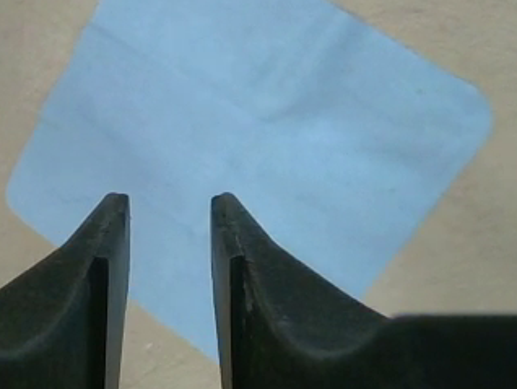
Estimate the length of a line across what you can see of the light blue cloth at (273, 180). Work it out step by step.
True span: about 13.6 cm
Edge pixels: (72, 59), (395, 253)
Span in the image = sqrt((395 - 72)^2 + (253 - 59)^2) = 377 px
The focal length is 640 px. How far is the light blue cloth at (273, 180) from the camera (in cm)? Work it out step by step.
Depth = focal length * true span / span in the image = 640 * 13.6 / 377 = 23.1 cm
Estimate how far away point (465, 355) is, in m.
0.033
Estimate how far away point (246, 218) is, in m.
0.125
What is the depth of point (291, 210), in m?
0.229
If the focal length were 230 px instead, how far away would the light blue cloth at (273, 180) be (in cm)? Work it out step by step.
Depth = focal length * true span / span in the image = 230 * 13.6 / 377 = 8.3 cm
